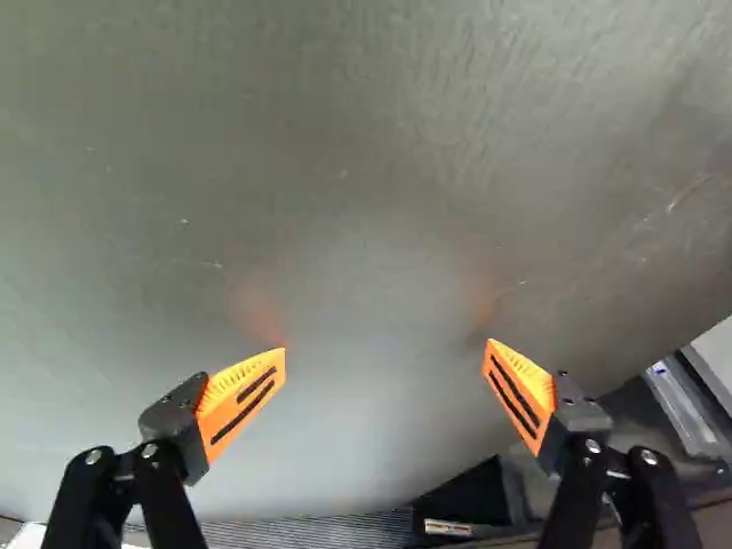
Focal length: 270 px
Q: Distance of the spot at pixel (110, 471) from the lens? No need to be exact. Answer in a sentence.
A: The estimated depth of the spot at pixel (110, 471) from the camera is 0.09 m.
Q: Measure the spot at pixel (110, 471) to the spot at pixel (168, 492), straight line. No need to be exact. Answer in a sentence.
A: Between the spot at pixel (110, 471) and the spot at pixel (168, 492), the distance is 0.03 m.
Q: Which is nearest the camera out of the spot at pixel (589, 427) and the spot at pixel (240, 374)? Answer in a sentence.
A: Comparing the spot at pixel (589, 427) with the spot at pixel (240, 374), the nearer to the camera is the spot at pixel (589, 427).
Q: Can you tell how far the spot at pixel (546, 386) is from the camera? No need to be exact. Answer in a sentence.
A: Along the camera's viewing axis, the spot at pixel (546, 386) is 0.13 m out.
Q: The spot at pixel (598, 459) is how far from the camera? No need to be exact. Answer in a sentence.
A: Looking through the camera, the spot at pixel (598, 459) is about 0.10 m away.
